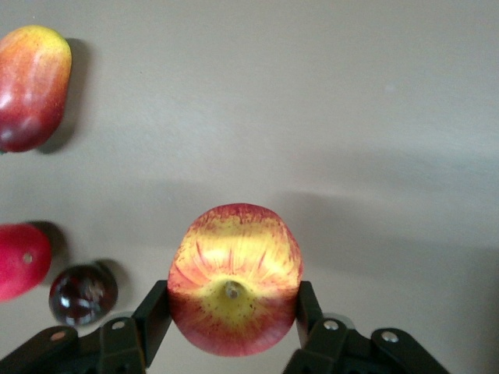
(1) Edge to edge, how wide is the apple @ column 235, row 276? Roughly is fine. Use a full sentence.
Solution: To grasp the apple @ column 235, row 276, the gripper must open about 6 centimetres.
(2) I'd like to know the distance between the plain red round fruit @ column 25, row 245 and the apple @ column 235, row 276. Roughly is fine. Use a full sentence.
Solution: A straight line from the plain red round fruit @ column 25, row 245 to the apple @ column 235, row 276 would be 26 centimetres long.
